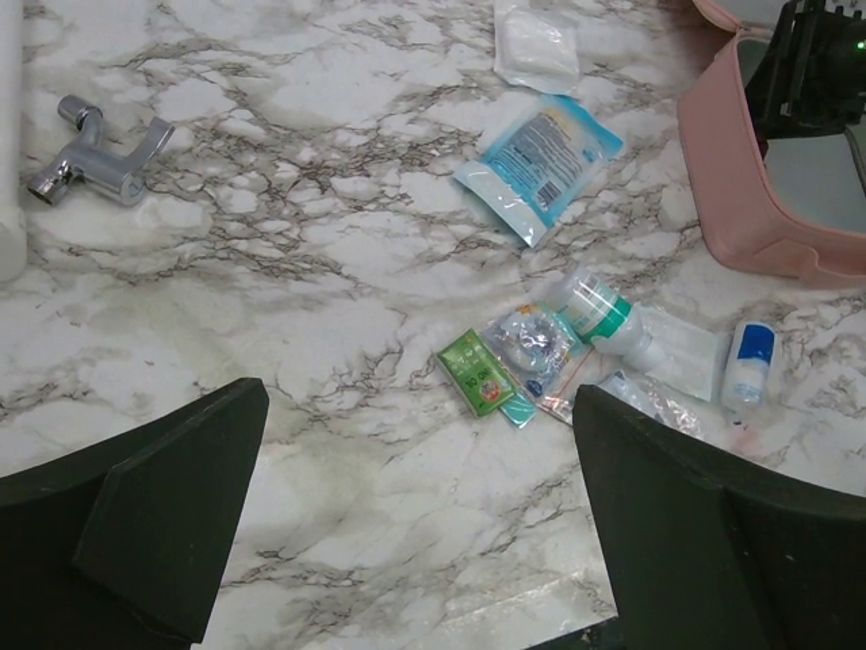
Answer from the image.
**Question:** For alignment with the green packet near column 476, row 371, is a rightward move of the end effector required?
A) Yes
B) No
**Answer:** A

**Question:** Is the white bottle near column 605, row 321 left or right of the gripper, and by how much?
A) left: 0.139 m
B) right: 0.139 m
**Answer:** B

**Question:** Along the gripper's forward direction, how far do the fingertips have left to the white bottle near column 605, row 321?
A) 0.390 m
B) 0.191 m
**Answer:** B

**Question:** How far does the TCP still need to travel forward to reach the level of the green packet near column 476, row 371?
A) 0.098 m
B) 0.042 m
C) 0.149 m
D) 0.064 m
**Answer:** C

